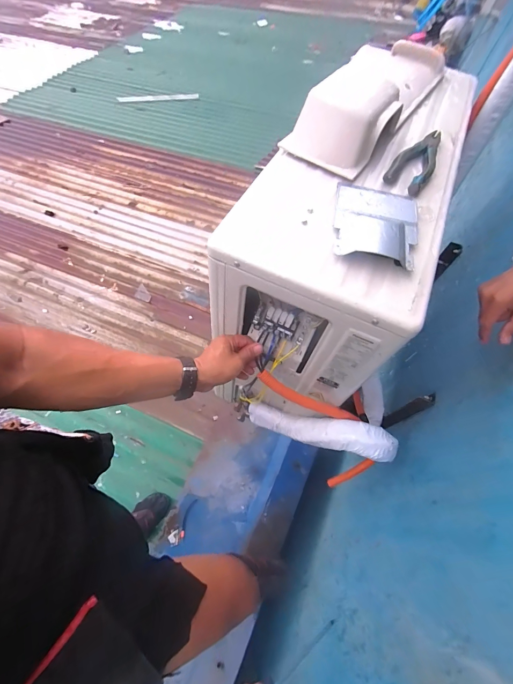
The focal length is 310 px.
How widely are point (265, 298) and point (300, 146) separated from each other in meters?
0.251

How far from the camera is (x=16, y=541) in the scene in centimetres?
29.7

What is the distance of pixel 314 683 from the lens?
691 mm

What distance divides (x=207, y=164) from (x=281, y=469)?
2.347 metres

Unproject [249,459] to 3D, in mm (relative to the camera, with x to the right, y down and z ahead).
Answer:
(-33, 511, 1352)

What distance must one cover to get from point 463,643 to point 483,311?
440 mm

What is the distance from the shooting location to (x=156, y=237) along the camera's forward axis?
2.132 m

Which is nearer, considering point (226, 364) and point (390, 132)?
point (226, 364)

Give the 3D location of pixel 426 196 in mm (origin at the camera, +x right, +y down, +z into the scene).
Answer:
(274, -234, 505)

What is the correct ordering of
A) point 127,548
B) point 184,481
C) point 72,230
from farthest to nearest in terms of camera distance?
point 72,230 → point 184,481 → point 127,548

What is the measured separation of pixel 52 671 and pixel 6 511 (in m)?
0.226

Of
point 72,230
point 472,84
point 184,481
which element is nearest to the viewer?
point 472,84

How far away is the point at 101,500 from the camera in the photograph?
1.593 ft

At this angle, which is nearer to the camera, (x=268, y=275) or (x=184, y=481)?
(x=268, y=275)

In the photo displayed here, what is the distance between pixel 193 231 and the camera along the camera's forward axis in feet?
7.033

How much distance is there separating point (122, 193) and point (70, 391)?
242.3cm

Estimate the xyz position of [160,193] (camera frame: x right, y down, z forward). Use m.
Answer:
(-0.736, -1.130, 2.347)

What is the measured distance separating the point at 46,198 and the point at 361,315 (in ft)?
9.113

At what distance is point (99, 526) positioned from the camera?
44.7 cm

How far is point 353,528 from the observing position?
87.8cm

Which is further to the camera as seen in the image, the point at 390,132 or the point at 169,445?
the point at 169,445

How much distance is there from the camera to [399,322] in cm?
37.3

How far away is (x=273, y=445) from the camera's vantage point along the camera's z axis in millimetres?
1357
